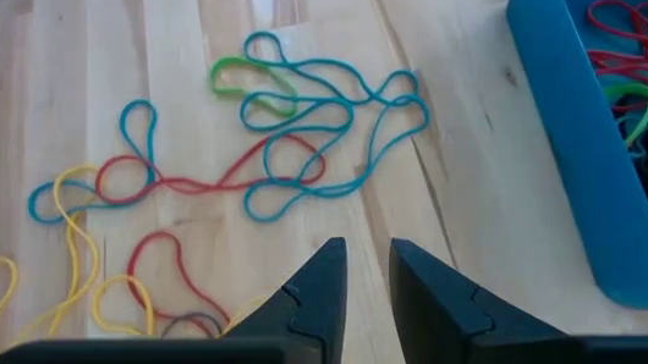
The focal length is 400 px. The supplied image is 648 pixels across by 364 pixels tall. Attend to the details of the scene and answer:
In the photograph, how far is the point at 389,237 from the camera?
0.246 meters

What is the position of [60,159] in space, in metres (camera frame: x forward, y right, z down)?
(0.279, -0.181, -0.015)

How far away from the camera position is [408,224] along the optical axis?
0.814 feet

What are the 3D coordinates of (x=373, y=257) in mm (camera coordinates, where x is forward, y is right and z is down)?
(242, 30, 46)

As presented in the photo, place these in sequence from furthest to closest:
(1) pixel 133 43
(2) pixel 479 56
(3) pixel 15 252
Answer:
(1) pixel 133 43 → (2) pixel 479 56 → (3) pixel 15 252

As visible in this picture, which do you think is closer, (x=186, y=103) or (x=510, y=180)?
(x=510, y=180)

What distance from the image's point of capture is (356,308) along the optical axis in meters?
0.231

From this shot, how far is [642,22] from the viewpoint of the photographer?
0.954 ft

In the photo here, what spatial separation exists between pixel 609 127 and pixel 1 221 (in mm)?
363

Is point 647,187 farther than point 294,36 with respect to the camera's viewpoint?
No

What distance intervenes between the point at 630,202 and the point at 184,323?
0.246 m

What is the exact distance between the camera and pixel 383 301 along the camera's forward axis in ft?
0.759

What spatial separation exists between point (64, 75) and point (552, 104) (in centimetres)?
34.8

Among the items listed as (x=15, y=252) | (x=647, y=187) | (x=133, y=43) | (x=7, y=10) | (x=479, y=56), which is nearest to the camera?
(x=647, y=187)

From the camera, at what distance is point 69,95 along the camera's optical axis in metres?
0.299

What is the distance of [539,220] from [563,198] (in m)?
0.023

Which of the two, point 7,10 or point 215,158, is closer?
point 215,158

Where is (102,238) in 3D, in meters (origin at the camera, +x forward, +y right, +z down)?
(0.255, -0.141, 0.036)

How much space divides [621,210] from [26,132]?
37.7 cm

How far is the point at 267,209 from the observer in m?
0.257

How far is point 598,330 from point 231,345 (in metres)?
0.256

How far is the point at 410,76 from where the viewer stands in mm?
289

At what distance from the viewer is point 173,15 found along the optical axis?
0.324 meters
